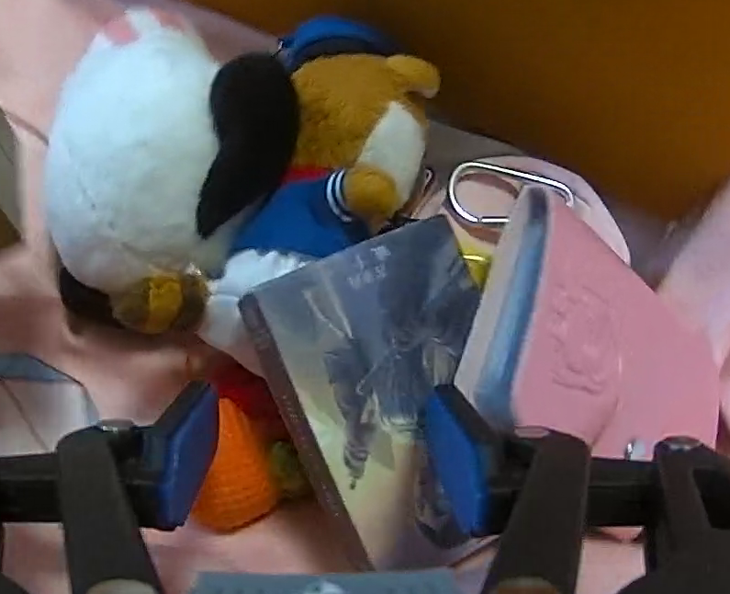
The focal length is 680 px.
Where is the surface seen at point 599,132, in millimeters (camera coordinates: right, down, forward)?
(87, -59, 239)

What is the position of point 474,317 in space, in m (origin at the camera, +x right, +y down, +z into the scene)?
(0.029, 0.006, 0.180)

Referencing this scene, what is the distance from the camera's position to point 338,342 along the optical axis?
16.7cm

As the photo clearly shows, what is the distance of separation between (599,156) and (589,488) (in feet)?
0.61

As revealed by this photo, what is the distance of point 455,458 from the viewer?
0.11 metres

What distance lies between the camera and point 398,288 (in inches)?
6.87

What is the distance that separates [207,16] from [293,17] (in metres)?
0.04

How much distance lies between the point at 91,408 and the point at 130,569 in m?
0.17

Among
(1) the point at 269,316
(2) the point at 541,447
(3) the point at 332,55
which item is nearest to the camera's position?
(2) the point at 541,447

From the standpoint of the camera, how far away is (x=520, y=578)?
0.06 metres

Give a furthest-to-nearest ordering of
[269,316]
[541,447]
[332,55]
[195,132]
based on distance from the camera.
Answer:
1. [332,55]
2. [195,132]
3. [269,316]
4. [541,447]

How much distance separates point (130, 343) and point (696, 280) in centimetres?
20.1

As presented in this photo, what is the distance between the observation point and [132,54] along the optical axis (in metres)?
0.20

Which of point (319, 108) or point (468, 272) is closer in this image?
point (468, 272)

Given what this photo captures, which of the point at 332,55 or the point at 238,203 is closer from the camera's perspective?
the point at 238,203

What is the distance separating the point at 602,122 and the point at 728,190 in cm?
5.5

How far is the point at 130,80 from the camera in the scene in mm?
195

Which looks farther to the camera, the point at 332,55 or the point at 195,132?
the point at 332,55

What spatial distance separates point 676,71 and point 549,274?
0.09 meters

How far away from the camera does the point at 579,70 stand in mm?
219

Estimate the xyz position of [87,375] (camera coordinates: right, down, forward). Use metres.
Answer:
(-0.094, 0.028, 0.221)

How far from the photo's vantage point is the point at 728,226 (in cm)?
23.0

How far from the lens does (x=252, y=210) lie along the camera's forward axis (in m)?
0.20
